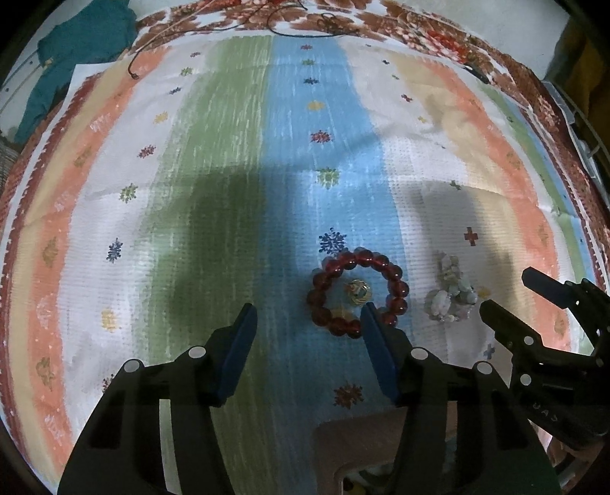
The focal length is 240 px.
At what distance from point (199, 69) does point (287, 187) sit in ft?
0.901

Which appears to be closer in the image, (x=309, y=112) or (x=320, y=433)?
(x=320, y=433)

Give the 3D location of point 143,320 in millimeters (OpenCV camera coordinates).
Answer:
(-123, 51, 137)

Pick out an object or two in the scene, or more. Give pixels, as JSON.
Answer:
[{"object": "red bead bracelet", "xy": [358, 291]}]

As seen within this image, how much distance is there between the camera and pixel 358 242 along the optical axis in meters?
0.180

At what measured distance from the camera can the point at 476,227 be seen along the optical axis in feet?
0.646

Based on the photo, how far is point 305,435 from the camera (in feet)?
0.417

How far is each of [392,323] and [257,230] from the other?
12.2 cm

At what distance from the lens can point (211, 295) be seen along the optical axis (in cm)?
15.2

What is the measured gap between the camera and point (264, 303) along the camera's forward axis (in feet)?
0.515

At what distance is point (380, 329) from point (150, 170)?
235mm

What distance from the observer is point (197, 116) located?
21.2 cm

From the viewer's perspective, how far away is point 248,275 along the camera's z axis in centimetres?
16.2

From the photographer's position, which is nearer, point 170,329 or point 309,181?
point 170,329

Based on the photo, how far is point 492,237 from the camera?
19.7 centimetres

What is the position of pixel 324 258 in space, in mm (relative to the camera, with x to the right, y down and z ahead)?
(11, 5, 174)

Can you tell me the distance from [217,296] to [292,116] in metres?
0.196

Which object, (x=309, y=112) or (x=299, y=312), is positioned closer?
(x=299, y=312)
